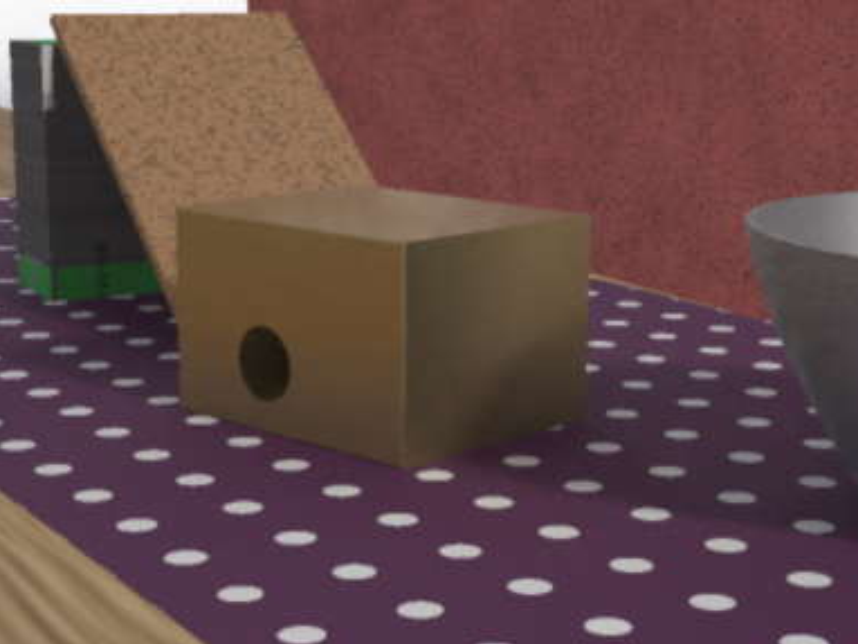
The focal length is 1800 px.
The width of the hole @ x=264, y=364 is 1.7 centimetres.
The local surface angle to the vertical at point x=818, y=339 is 24 degrees.
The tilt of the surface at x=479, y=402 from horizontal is 90 degrees.
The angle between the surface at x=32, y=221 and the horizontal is 90 degrees.
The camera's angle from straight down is 79 degrees.
